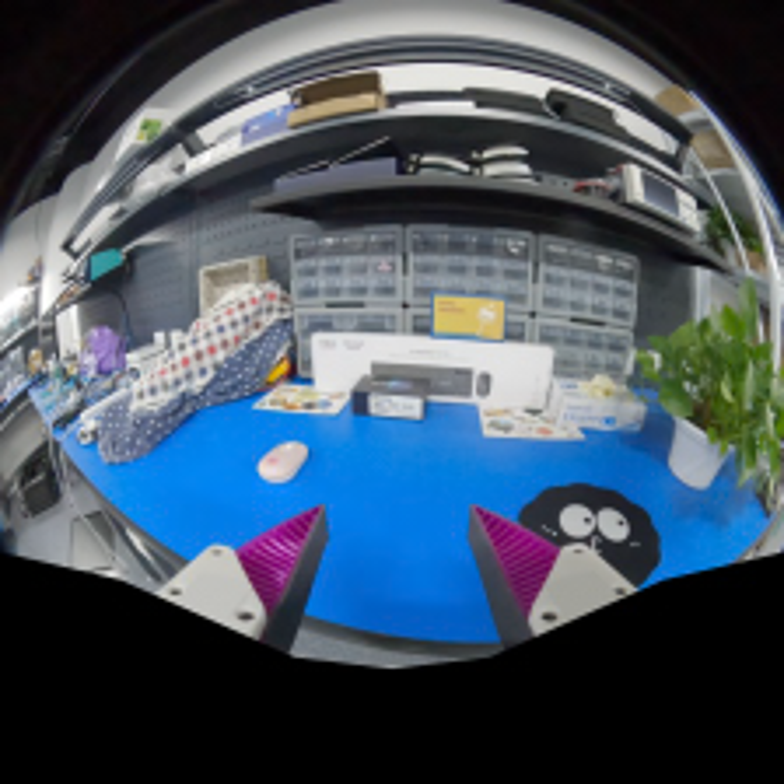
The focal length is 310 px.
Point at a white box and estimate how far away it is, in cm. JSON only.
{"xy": [428, 362], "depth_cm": 64.6}
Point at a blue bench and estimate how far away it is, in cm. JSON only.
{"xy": [404, 491], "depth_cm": 39.8}
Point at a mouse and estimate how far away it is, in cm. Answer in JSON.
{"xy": [285, 460], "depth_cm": 41.3}
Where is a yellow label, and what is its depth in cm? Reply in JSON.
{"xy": [467, 316], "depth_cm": 59.5}
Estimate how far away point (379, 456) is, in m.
0.477
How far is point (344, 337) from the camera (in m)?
0.670
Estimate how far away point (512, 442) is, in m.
0.509
